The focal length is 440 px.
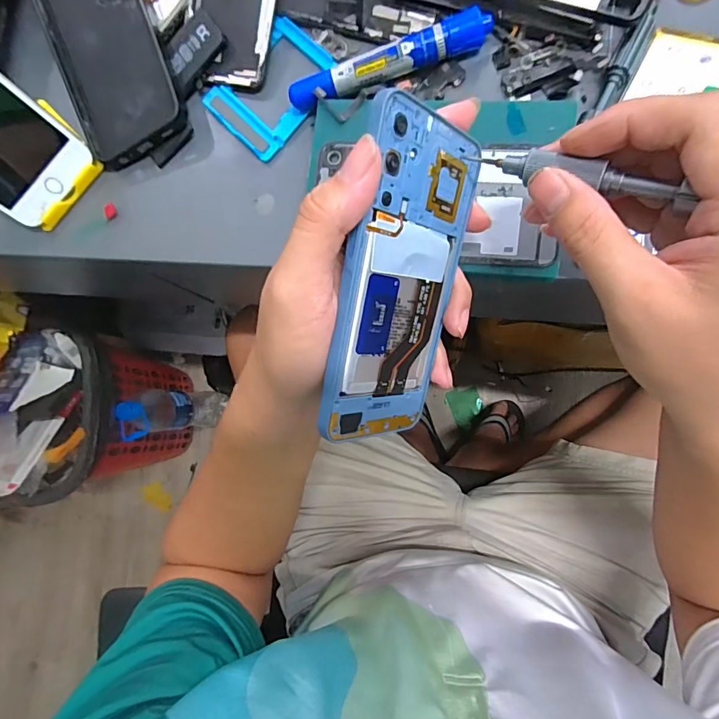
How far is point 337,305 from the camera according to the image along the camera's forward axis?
206 millimetres

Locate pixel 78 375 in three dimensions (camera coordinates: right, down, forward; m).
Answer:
(-0.476, 0.034, 0.803)

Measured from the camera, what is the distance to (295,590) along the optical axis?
489 mm

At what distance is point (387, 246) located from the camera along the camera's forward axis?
0.209 meters

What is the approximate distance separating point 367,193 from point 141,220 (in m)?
0.238

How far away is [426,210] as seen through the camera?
22.2 centimetres

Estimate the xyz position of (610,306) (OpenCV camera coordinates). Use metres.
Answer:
(0.107, -0.022, 0.180)

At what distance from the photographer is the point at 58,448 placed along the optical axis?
0.756 meters

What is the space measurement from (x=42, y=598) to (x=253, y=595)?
1.182 metres

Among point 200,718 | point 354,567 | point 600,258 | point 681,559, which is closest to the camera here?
point 600,258

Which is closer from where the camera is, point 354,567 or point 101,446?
point 354,567

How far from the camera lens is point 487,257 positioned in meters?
0.271

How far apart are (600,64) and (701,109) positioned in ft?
0.536

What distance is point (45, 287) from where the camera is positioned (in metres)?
0.797

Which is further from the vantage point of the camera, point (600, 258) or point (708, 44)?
point (708, 44)

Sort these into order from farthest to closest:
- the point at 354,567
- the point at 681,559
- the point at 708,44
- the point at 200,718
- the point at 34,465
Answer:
the point at 34,465 > the point at 354,567 > the point at 681,559 > the point at 708,44 > the point at 200,718

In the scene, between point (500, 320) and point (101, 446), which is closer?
point (500, 320)

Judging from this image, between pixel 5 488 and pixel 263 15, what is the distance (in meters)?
0.771

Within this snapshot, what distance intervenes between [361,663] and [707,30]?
0.459 meters

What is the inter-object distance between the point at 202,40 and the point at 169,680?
16.25 inches

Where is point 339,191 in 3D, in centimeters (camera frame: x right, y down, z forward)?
(-0.6, -6.5, 18.4)

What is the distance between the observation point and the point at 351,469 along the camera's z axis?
0.525 metres

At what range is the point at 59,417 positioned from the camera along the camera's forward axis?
793 mm
